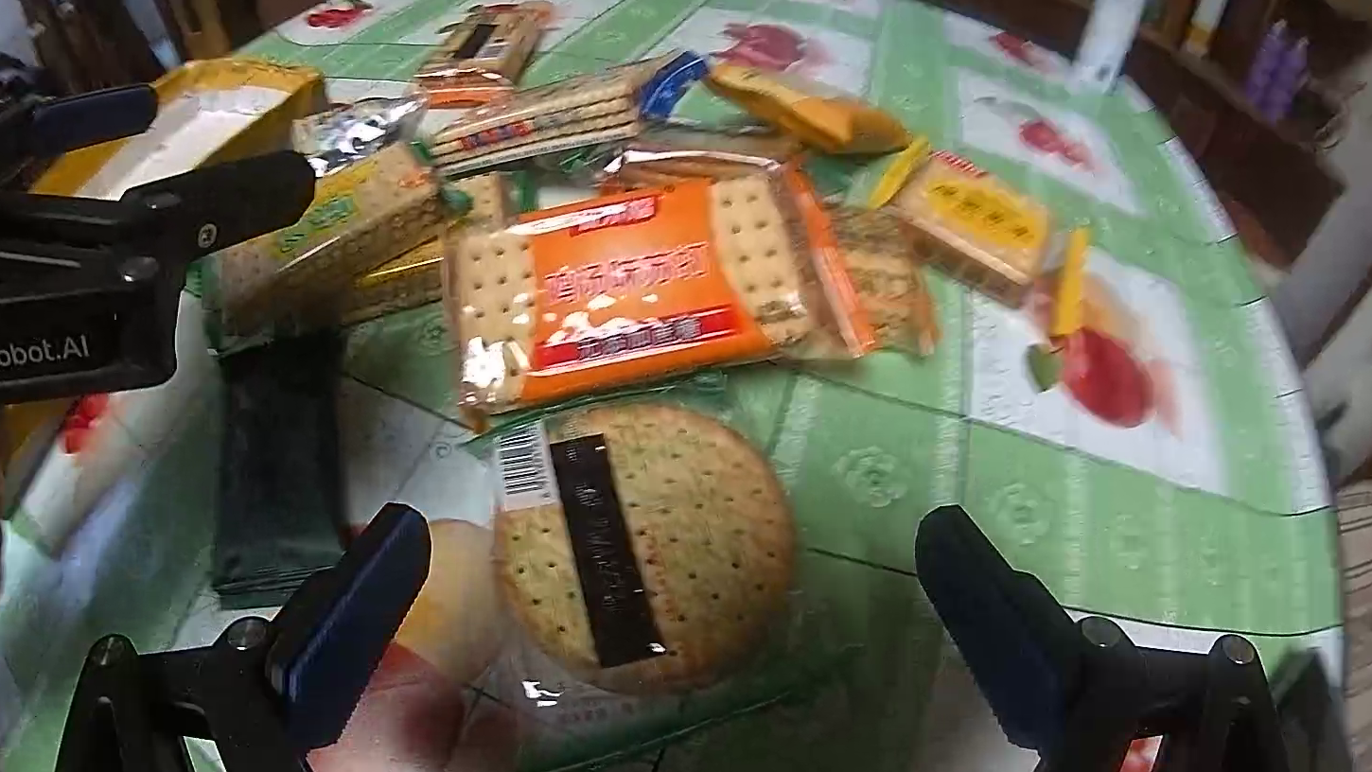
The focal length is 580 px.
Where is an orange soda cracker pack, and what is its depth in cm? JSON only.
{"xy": [653, 283], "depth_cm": 16.2}
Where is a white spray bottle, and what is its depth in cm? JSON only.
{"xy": [1116, 18], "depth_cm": 33.9}
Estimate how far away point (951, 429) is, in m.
0.17
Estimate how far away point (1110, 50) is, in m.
0.36
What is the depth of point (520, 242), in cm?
16.9
